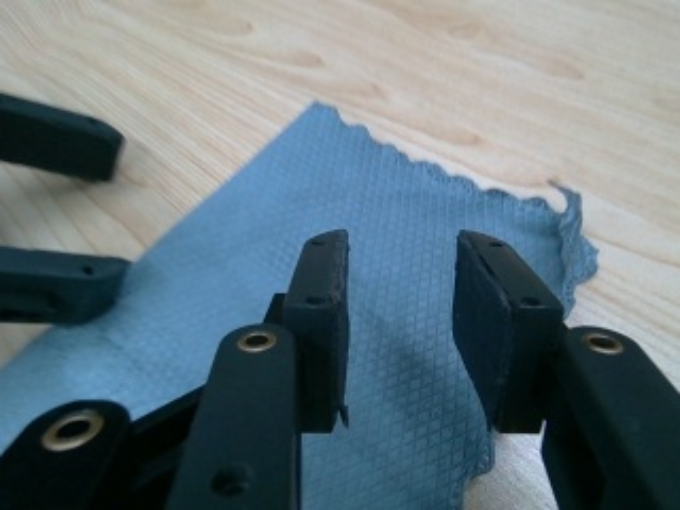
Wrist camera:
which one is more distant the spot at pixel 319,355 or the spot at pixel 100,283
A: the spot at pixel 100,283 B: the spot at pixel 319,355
A
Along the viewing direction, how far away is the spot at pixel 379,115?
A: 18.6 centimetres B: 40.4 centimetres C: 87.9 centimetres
A
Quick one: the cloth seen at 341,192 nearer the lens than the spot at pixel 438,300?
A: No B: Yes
A
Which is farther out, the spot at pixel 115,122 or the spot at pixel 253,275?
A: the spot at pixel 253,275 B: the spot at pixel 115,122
B
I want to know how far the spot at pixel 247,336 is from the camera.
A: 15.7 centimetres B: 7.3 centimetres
B
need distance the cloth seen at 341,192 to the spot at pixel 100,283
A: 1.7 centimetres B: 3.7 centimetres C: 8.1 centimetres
C
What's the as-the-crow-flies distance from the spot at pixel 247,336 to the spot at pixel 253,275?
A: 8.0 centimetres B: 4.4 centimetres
A
